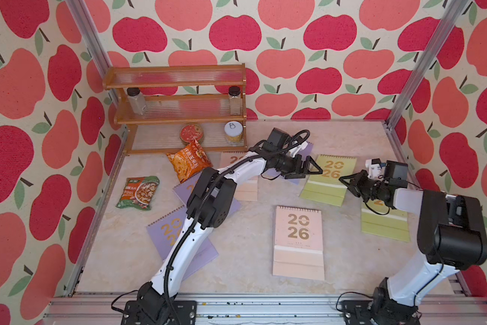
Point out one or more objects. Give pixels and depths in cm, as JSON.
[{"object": "red round tin can", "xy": [189, 131], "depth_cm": 113.5}, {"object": "wooden three-tier shelf rack", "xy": [161, 109], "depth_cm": 116.9}, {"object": "yellow pull-tab can", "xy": [233, 129], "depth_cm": 111.7}, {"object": "green snack bag", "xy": [140, 192], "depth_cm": 98.0}]
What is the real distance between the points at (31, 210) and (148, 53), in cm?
62.8
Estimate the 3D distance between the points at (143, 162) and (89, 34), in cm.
49.0
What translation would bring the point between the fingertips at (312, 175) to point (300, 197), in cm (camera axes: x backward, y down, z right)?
-1.5, 8.4, -4.0
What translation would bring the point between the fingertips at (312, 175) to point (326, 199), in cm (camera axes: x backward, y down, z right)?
0.7, 8.4, 4.7
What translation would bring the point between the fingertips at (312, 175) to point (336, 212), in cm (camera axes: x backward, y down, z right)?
2.3, 12.8, 7.6
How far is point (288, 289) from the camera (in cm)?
79.9
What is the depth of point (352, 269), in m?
0.834
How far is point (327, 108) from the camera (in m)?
1.233
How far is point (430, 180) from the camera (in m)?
0.996
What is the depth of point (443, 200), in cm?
52.4
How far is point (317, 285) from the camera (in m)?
0.808
